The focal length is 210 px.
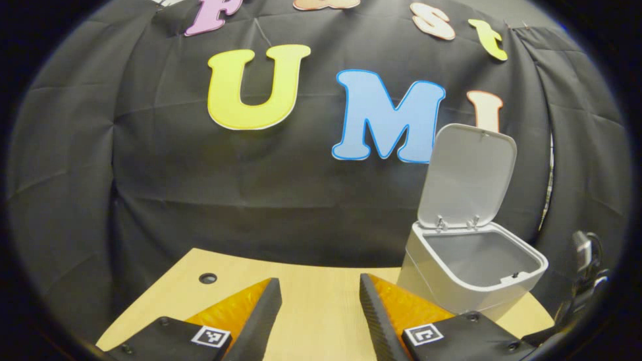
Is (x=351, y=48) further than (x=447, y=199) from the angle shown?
Yes

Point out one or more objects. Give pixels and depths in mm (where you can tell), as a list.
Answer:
- cable (583, 261)
- bin (438, 281): 229 mm

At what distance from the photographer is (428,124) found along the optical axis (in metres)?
0.624

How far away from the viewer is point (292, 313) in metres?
0.418

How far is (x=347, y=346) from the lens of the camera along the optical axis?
314mm

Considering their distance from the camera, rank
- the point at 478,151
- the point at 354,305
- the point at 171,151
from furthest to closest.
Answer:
1. the point at 171,151
2. the point at 354,305
3. the point at 478,151

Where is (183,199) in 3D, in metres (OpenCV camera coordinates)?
(-0.502, 0.073, 0.649)

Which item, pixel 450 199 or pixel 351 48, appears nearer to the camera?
pixel 450 199

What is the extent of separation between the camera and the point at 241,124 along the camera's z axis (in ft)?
2.001

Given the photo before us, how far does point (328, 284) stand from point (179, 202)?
0.617 meters

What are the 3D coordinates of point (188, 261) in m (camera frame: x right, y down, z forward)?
(-0.455, 0.315, 0.571)

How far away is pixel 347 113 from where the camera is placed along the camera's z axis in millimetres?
611

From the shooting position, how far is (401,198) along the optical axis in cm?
67.6

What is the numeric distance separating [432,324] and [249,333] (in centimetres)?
8.1

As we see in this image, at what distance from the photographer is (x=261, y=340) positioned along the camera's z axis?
0.078 m

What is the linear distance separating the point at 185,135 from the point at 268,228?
0.476 meters

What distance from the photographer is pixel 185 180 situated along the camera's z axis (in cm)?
63.8

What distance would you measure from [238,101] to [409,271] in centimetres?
70.1
